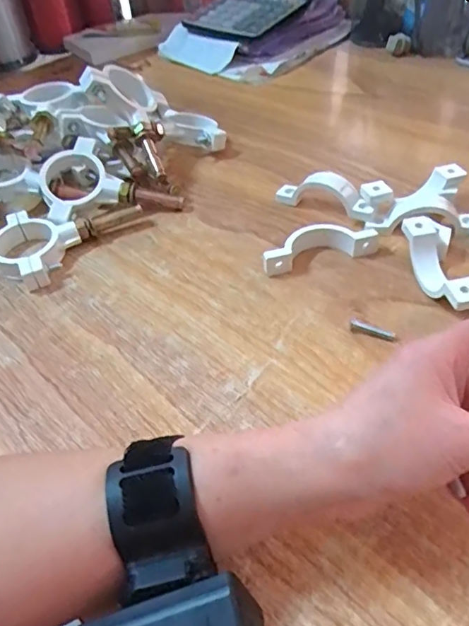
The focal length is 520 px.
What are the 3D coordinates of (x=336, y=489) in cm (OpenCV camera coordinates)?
(4.0, 6.9, 20.6)

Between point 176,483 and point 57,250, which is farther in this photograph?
point 57,250

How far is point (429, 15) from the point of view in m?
0.65

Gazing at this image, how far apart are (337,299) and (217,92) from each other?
403 millimetres

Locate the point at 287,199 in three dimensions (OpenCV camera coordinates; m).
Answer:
(0.047, -0.101, 0.459)

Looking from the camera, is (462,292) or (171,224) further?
(171,224)

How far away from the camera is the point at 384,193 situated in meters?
0.42

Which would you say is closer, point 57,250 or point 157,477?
point 157,477

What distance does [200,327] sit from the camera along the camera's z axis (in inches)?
14.19

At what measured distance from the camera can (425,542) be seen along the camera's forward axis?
0.25m

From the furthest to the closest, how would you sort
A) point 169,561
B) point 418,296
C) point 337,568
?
point 418,296, point 337,568, point 169,561

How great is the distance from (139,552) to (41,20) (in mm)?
827

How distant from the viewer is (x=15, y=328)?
37.3 cm

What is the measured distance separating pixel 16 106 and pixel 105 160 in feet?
0.42

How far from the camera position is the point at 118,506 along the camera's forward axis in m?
0.21

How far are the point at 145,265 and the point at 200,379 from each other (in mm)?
126

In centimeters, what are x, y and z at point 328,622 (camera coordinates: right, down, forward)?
(4.1, 13.5, 23.0)

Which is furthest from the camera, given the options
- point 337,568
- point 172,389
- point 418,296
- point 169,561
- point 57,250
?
point 57,250

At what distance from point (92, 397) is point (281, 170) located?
297 mm

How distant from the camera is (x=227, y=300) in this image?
0.38 m

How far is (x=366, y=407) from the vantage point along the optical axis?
0.707 feet

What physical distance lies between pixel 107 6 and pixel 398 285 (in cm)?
79.4

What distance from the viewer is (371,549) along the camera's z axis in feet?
0.82
